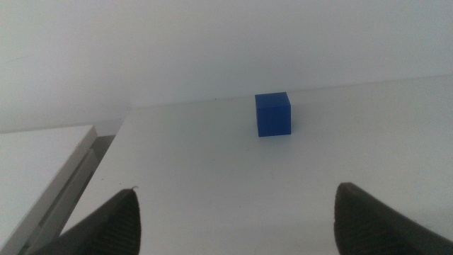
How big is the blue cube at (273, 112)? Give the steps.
Physical size ≈ 6.7 cm
Edges: (272, 93), (275, 135)
Size in the image = √((275 − 272)² + (135 − 93)²) = 42 px
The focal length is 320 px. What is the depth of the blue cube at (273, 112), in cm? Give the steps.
Depth = focal length × physical size / size in the image = 320 × 6.7 / 42 = 51.0 cm
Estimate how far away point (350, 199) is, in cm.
10.4
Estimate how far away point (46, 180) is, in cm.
48.1
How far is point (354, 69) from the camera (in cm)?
62.5
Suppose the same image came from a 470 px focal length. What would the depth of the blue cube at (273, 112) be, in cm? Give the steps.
Depth = focal length × physical size / size in the image = 470 × 6.7 / 42 = 75.0 cm
